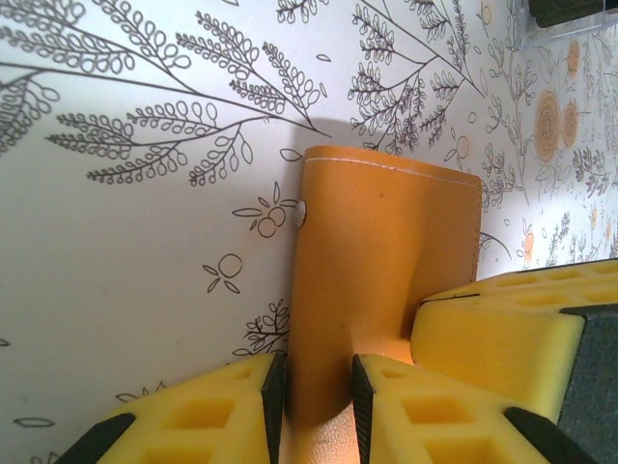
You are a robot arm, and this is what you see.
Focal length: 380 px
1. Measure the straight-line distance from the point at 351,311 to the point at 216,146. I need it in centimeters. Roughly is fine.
5 centimeters
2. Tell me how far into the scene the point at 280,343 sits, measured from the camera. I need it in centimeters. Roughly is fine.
10 centimeters
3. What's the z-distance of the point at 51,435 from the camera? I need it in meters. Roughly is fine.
0.07 meters
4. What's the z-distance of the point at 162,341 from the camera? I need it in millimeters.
77 millimeters
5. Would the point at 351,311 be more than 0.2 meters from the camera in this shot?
No
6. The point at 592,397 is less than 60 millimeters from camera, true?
No
